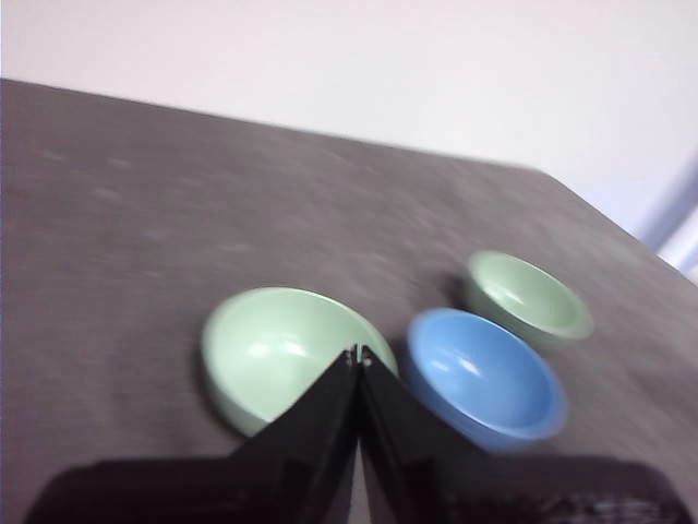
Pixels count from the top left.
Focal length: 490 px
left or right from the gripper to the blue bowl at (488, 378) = Right
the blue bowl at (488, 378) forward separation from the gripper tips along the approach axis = 11 in
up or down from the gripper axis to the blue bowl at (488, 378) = Down
